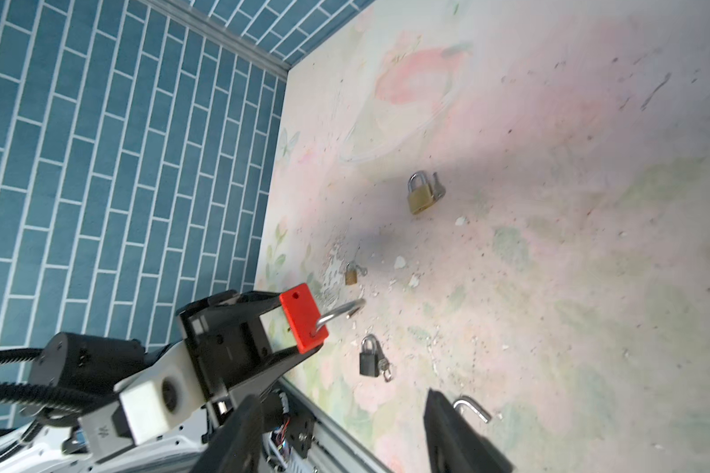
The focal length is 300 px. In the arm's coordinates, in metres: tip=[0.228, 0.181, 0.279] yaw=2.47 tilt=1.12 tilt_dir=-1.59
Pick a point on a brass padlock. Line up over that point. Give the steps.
Brass padlock: at (421, 197)
Going straight down, the gripper lands at: (582, 369)
Gap right in the image ≈ -0.129 m
Gap up in the image ≈ 0.193 m
Image right, in the arm's axes = (cos(yaw), sin(yaw)) = (cos(2.47), sin(2.47)) = (-0.783, 0.622)
Image up, in the arm's axes = (-sin(yaw), cos(yaw)) = (-0.622, -0.783)
Move = gap right · image right + gap up · image up = -0.129 · (-0.783, 0.622) + 0.193 · (-0.622, -0.783) = (-0.019, -0.231) m
Target = tip + move = (0.228, 0.181) + (-0.019, -0.231) = (0.209, -0.050) m
Length of the move = √((-0.019)² + (-0.231)²) = 0.232 m
Already lined up (within 0.02 m)? 0.232 ≥ 0.02, so no
